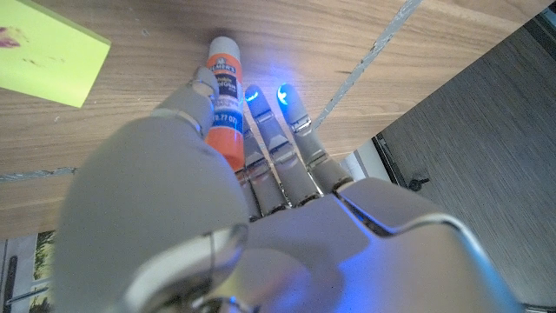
Point to the sticky note, then give the depth in centimeters.
(48, 52), 13.5 cm

